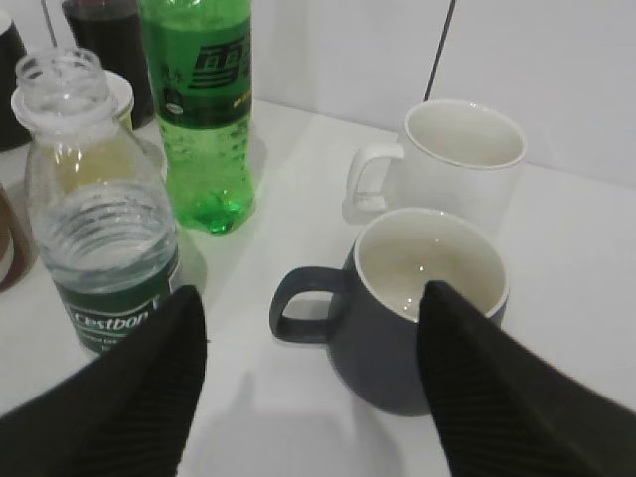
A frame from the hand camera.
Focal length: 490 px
- Estimate the camera's range to the point at (541, 310). No need to be exact.
- ~12 inches
- Which of the two, the point at (75, 152) or the point at (300, 184), is further from the camera?
- the point at (300, 184)
- Could you estimate how far the point at (611, 395) is from the camera? No need to be exact.
- ~11 inches
